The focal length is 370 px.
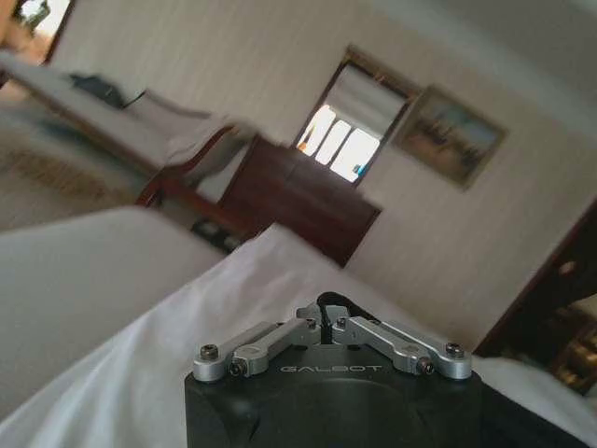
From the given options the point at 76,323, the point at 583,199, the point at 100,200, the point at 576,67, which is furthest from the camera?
the point at 583,199

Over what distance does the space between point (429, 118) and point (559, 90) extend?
3.527 ft

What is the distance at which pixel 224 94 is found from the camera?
3316mm

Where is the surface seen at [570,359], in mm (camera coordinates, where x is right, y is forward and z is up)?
(1584, 2139, -767)

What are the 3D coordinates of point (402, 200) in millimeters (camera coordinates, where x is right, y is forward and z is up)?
(931, 3335, 259)

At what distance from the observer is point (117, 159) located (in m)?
3.19

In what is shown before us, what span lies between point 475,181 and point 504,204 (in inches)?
13.23

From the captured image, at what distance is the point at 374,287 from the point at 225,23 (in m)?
2.73

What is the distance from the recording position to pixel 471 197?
3.28 meters

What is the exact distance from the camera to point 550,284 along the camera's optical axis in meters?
3.15

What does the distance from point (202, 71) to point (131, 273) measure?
2813 mm

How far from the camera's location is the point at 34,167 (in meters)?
2.21

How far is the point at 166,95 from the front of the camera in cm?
335.7

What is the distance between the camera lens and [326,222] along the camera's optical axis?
296.4 centimetres

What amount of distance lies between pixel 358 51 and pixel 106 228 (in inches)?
106.80

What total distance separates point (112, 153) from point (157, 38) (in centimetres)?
110.4

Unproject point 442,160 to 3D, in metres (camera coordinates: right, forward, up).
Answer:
(1.260, 3.239, 0.607)

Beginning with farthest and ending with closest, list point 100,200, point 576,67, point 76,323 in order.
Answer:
point 576,67 > point 100,200 > point 76,323

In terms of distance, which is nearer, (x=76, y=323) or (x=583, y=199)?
(x=76, y=323)

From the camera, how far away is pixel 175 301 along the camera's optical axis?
0.72m

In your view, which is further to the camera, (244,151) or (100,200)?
(244,151)

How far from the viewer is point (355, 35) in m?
3.14

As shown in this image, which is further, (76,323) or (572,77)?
(572,77)
